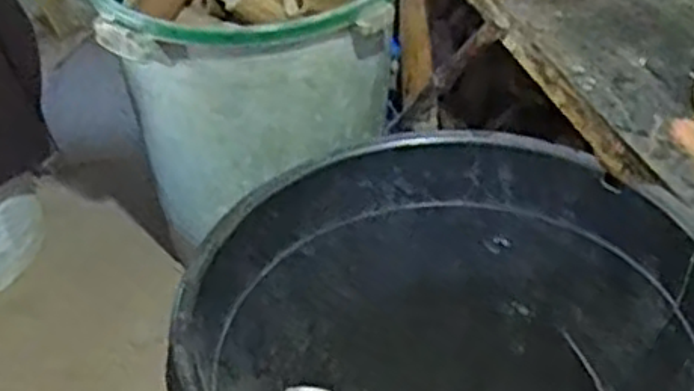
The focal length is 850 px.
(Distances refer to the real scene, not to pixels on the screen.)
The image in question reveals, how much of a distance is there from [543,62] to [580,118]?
3.99 inches

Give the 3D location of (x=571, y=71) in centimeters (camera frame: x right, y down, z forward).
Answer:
(25.5, -13.7, 98.3)

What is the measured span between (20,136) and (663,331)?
1.110 meters

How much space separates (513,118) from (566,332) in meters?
0.698

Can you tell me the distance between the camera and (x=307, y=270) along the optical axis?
911 millimetres

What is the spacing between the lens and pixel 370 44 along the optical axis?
4.068 feet

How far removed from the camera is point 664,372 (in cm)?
82.0

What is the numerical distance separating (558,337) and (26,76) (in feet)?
3.240

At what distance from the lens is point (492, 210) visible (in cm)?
92.3

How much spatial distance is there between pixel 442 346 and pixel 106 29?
59.7 cm

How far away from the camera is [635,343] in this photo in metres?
0.860

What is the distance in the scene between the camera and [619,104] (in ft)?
3.049

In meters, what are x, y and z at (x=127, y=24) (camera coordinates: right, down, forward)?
(-0.284, -0.217, 1.141)

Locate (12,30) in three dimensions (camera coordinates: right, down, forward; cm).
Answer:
(-53.1, -25.6, 139.9)

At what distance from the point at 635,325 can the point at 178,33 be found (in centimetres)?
67.8

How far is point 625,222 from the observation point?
2.742ft

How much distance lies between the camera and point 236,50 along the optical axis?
112.6cm

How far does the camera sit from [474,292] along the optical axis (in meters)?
0.986
